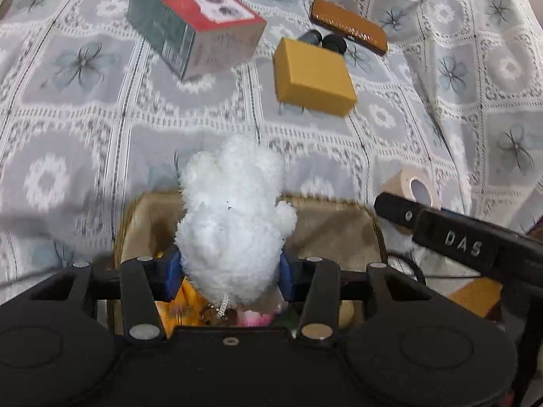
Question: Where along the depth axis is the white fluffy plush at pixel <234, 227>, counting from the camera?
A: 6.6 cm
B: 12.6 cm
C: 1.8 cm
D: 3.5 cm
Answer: B: 12.6 cm

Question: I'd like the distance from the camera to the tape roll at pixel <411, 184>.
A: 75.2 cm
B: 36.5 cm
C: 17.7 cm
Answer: C: 17.7 cm

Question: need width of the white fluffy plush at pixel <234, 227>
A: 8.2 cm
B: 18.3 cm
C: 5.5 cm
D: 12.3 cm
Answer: C: 5.5 cm

